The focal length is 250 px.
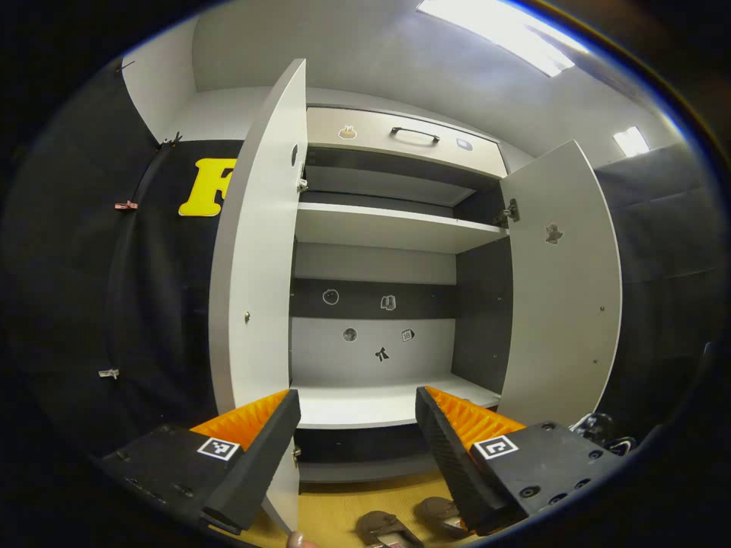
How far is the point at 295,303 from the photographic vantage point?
0.654m

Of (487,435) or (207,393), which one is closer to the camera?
(487,435)

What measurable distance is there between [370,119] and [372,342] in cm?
68.0

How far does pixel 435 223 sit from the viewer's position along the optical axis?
470mm

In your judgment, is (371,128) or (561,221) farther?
(371,128)

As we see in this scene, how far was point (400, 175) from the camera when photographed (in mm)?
572

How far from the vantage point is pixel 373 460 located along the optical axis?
432 mm

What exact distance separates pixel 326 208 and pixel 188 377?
35.17 inches

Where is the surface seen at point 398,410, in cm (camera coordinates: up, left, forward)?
(-33.3, -7.4, 44.5)

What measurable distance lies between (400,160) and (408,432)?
2.736 ft

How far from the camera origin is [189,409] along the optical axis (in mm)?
646

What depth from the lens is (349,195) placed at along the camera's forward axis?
2.367 ft

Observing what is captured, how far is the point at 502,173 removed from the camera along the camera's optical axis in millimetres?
498

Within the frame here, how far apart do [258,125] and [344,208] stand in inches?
11.34

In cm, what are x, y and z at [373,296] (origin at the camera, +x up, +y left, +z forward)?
(-7.4, -2.3, 70.3)

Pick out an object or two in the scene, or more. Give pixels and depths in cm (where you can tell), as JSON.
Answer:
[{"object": "shoe cabinet", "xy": [396, 227], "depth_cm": 51.7}, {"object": "wooden floor", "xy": [343, 509]}]

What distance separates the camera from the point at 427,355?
2.321ft

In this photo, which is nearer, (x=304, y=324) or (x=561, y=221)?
(x=561, y=221)
